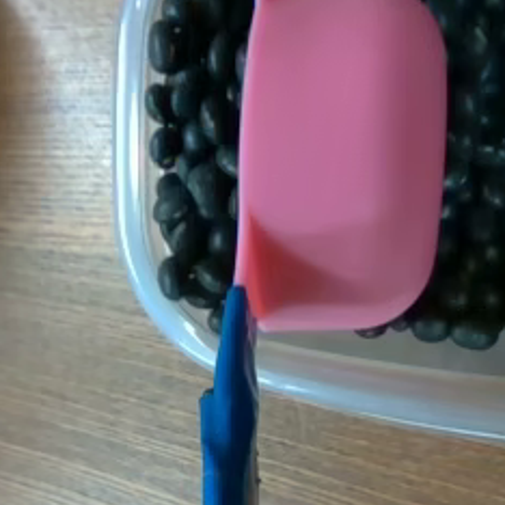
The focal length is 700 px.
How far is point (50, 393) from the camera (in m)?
0.28
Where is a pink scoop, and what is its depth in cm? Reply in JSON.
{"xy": [342, 132], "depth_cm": 12.7}
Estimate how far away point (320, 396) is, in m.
0.15
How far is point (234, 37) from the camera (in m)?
0.15
